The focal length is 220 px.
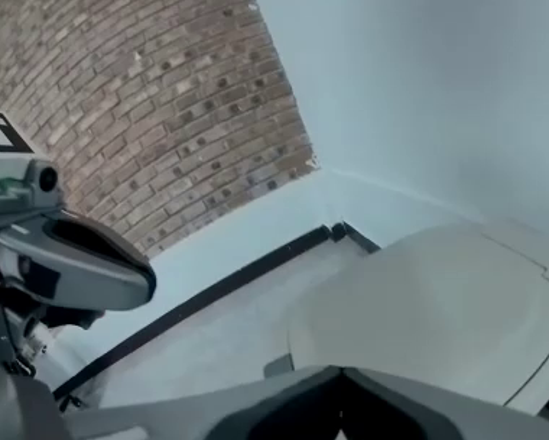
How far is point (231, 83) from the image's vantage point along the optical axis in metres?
0.904

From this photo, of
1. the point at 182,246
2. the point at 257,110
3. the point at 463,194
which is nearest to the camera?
the point at 463,194

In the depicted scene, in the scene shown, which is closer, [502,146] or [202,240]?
[502,146]

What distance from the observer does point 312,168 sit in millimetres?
1055

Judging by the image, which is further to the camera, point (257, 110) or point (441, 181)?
point (257, 110)

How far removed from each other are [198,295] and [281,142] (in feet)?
2.769

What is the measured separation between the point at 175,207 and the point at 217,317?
0.545 m

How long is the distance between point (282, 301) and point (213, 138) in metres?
0.760

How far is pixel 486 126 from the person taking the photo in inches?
7.74

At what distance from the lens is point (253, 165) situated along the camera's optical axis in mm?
1019

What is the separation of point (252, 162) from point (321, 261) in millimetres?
548

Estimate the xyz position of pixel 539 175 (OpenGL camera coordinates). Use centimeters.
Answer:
(30.1, 7.3, -13.6)

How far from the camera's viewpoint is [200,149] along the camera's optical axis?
0.970 metres

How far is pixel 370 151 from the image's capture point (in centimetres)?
53.7

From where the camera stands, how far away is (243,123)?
3.157 feet

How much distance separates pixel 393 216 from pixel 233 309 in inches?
33.26

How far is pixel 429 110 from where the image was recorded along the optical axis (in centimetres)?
28.9

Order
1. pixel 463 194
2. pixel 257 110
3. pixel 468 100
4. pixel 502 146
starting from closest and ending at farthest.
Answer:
pixel 502 146 → pixel 468 100 → pixel 463 194 → pixel 257 110

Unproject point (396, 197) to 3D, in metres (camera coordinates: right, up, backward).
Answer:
(0.302, 0.066, -0.493)

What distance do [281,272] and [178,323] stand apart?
646 millimetres

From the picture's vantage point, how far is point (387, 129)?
42.7 centimetres

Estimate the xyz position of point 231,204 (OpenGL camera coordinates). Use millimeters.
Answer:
(-197, 71, -1055)

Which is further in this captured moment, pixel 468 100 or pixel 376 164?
pixel 376 164
